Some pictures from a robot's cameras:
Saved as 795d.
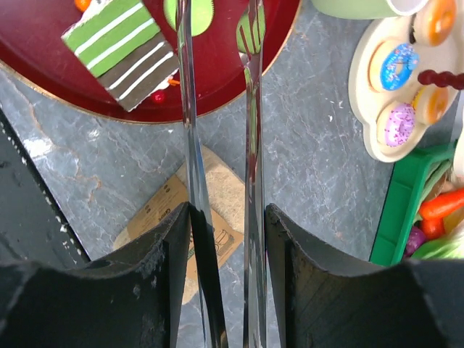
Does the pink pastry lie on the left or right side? right
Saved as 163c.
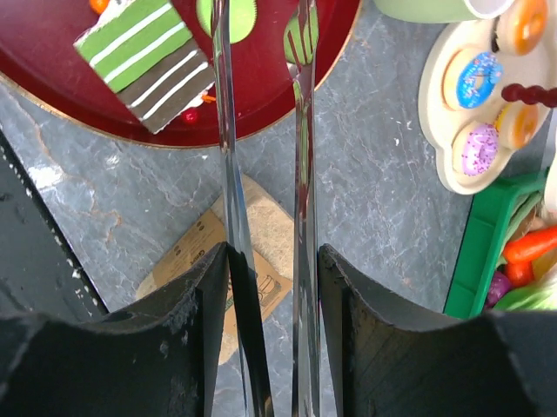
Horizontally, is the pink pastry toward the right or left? right
